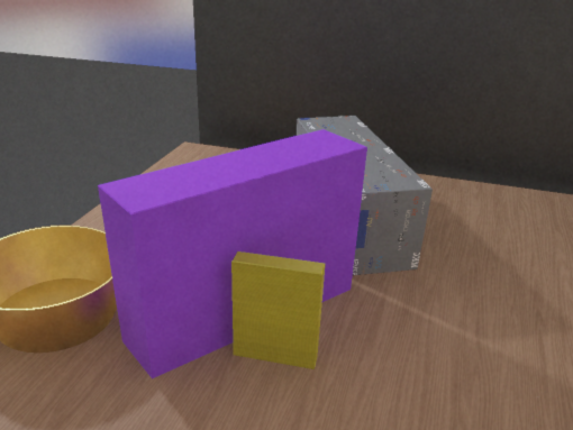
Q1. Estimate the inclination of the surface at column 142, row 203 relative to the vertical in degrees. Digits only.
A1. 89

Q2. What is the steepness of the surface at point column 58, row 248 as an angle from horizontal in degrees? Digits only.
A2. 78

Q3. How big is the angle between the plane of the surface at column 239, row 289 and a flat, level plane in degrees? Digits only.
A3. 90

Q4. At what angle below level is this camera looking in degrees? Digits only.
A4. 27

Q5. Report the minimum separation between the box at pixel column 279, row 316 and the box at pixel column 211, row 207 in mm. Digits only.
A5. 4

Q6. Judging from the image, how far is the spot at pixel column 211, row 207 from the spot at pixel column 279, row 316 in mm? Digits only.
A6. 108

